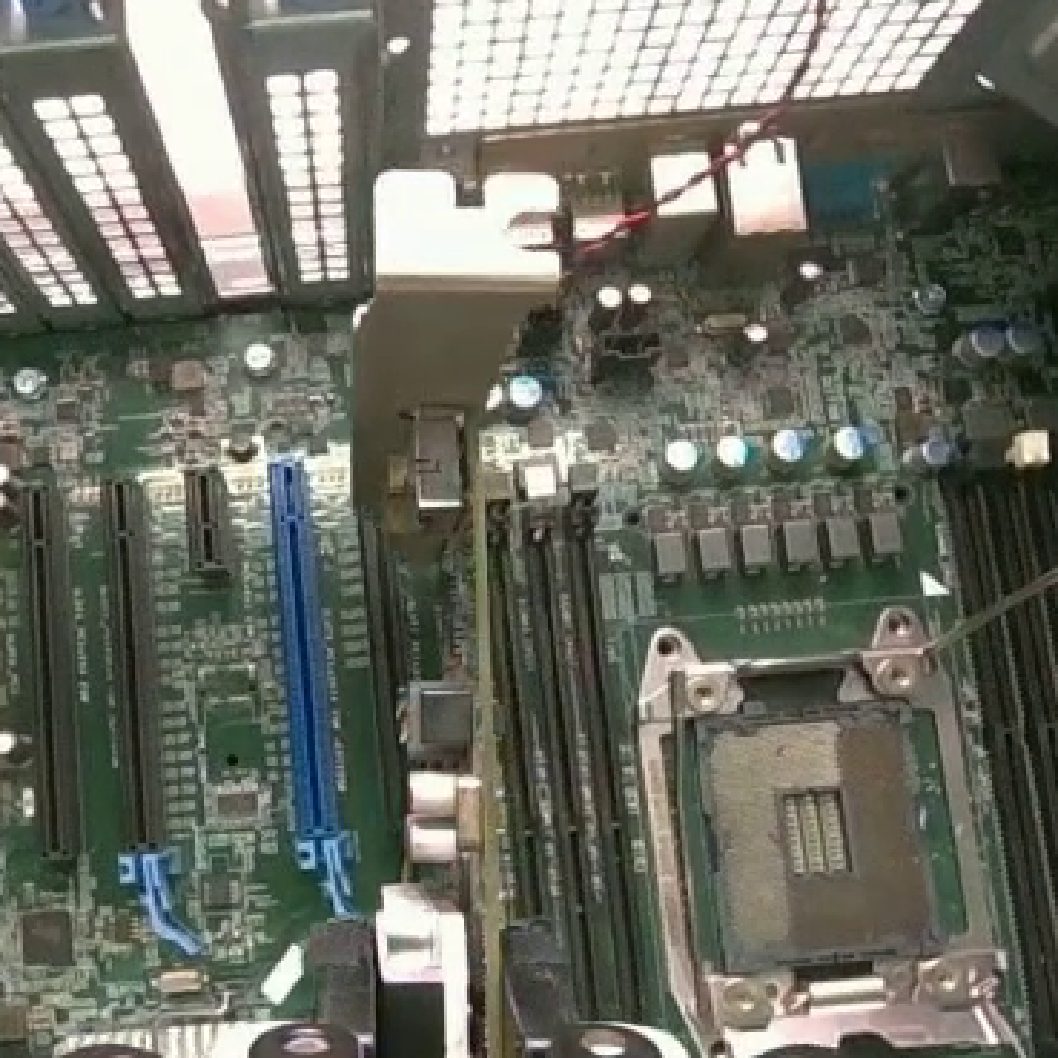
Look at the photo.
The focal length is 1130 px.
The empty processor socket — how wide is it in reality? Answer in a sentence. That'd be about 4.9 cm.
The empty processor socket is how far from the camera? Tell me briefly. Approximately 26.5 cm.
Estimate the distance between the camera and the green motherboard. Tell me briefly. Maybe 27.0 cm.
